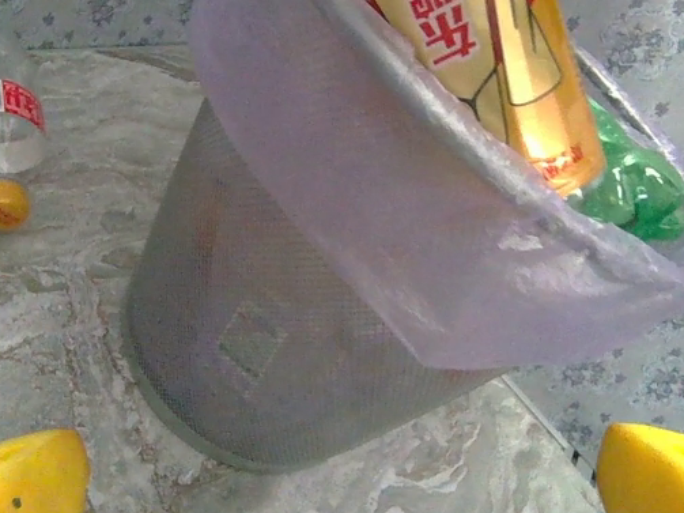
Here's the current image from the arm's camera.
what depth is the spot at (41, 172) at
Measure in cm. About 40.1 centimeters.
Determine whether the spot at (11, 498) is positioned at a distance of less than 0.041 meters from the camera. No.
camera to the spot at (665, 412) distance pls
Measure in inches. Looks like 23.0 inches.
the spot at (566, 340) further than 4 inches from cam Yes.
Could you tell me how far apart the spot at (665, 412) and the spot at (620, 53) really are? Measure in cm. That's roughly 38.1 centimeters.
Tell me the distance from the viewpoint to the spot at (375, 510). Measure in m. Approximately 0.391 meters.
